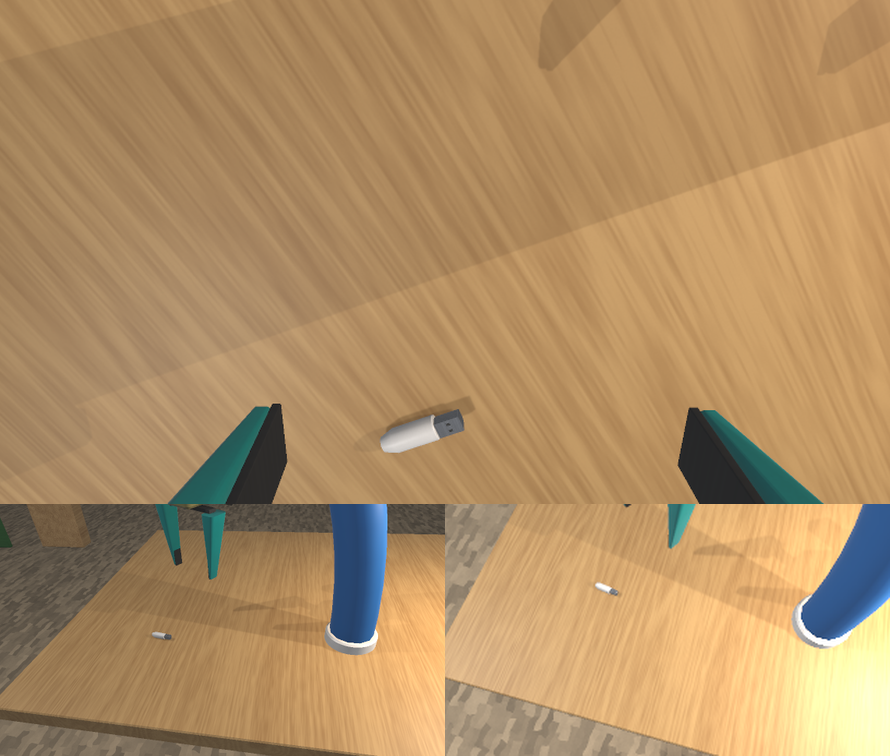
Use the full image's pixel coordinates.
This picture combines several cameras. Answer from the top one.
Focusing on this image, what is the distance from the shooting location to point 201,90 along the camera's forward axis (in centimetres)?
20.6

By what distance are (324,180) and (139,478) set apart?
18.1cm

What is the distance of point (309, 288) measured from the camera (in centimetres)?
23.5

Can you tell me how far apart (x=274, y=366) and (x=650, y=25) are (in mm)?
207

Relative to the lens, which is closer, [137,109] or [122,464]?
[137,109]

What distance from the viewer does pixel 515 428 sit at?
0.259 meters

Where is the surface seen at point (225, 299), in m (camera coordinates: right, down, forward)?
(-0.094, 0.020, 0.236)

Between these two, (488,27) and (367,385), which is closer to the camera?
(488,27)

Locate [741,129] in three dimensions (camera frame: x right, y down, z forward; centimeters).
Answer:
(11.3, -4.7, 21.1)

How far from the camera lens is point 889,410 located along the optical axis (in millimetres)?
255

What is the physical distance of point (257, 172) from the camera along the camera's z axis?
0.217 metres

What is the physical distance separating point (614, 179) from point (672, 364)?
0.297 feet

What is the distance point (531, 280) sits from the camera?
233 millimetres

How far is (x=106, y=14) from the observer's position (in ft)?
0.647

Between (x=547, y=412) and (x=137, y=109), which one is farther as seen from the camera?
(x=547, y=412)

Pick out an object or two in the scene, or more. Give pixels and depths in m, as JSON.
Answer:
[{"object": "plug", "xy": [422, 431], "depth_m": 0.248}]

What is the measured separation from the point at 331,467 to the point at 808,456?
8.99 inches

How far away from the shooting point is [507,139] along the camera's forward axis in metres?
0.212
